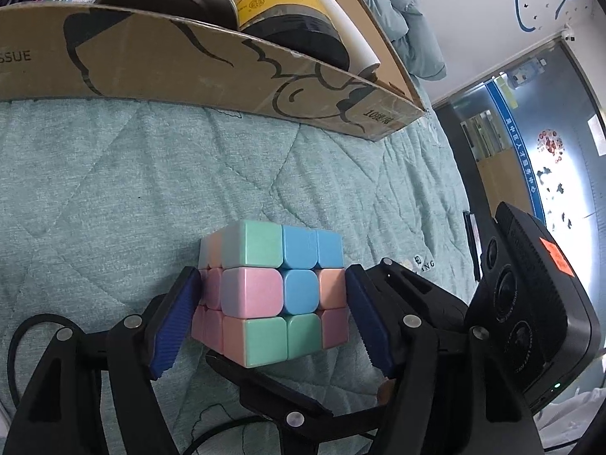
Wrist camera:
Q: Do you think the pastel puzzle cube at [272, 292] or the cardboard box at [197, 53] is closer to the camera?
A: The pastel puzzle cube
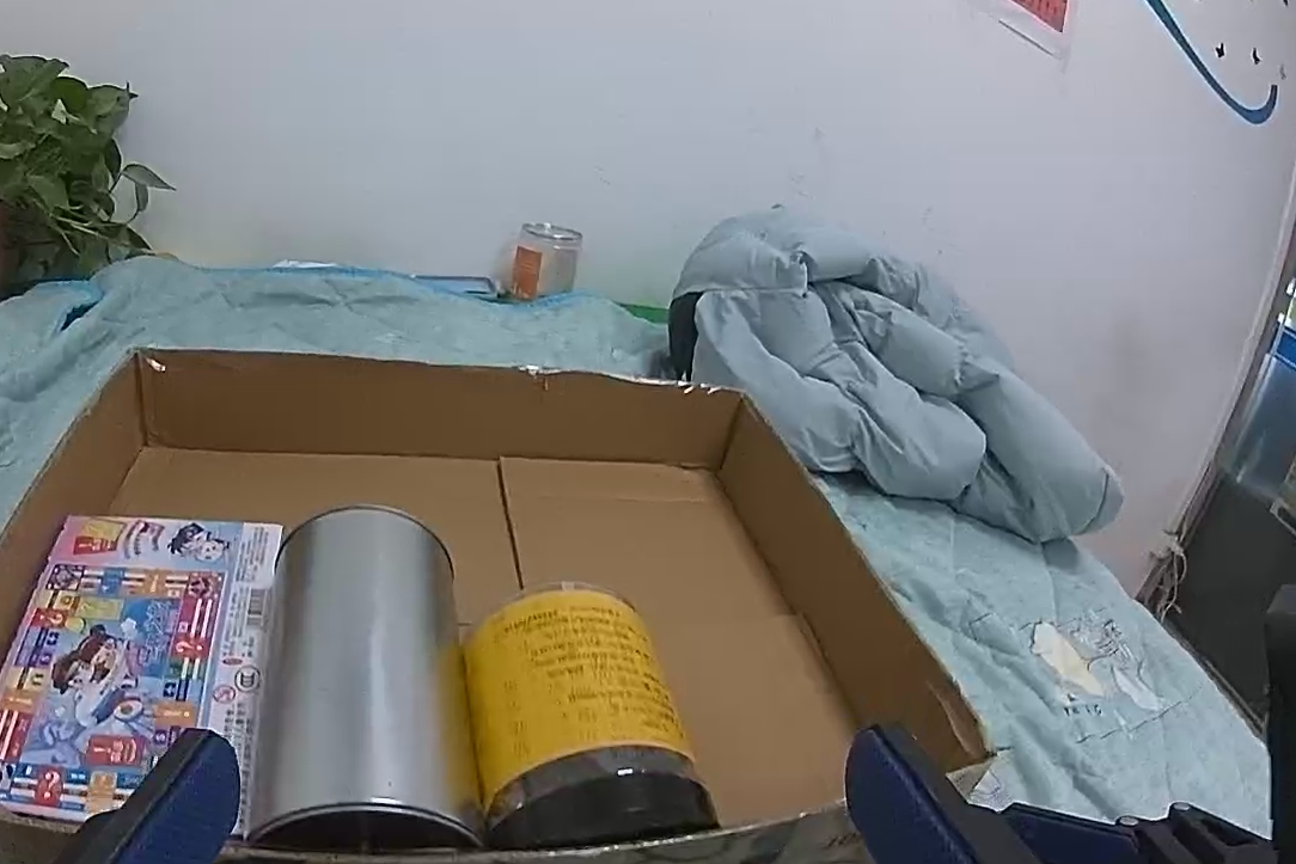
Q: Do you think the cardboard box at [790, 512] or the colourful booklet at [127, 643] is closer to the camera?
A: The colourful booklet
